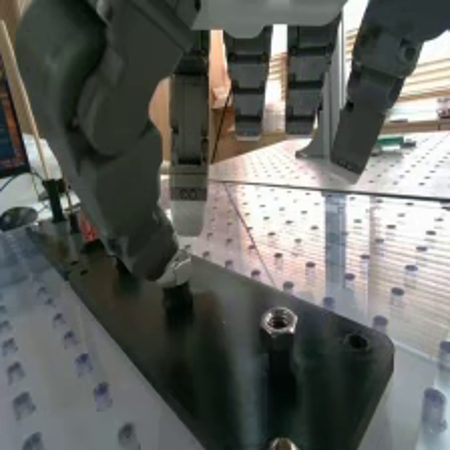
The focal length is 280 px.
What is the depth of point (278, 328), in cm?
10.1
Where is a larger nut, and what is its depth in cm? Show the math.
Pixel: (278, 326)
Edges: (262, 329), (294, 329)
Span in pixels = 294 - 262 = 32 px
Physical span ≈ 1.1 cm
Depth = focal length · physical span / span in pixels = 280 · 1.1 / 32 = 9.6 cm
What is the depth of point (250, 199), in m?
0.316
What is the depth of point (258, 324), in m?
0.121
